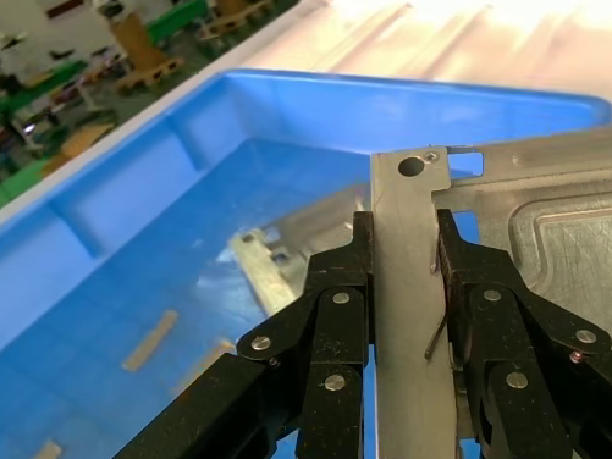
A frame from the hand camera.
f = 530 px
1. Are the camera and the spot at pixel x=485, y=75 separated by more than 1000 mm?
No
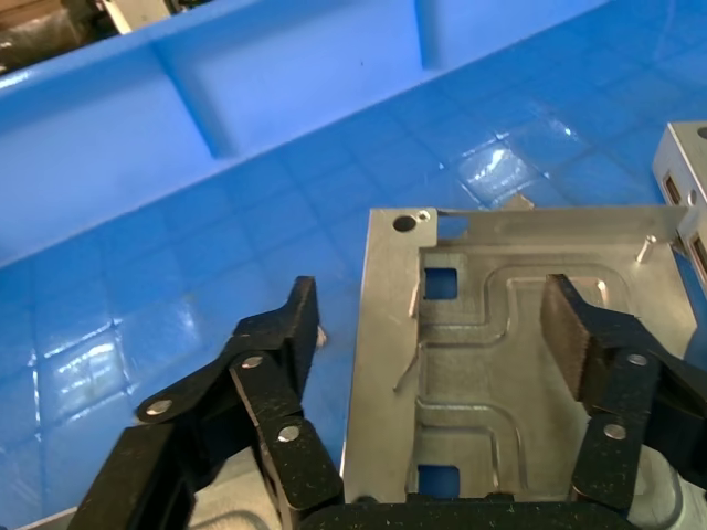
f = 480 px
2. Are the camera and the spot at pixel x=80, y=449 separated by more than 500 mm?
No
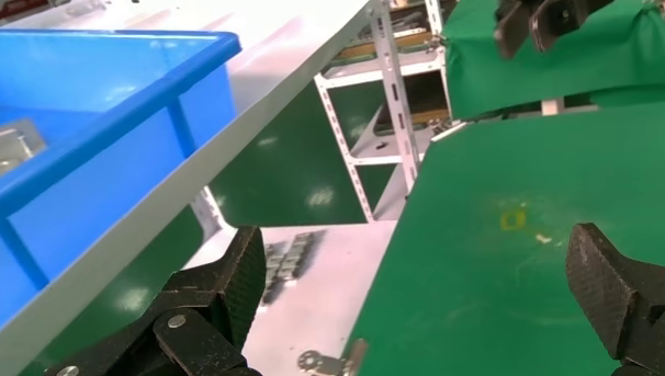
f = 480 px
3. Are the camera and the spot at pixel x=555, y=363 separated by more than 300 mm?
Yes
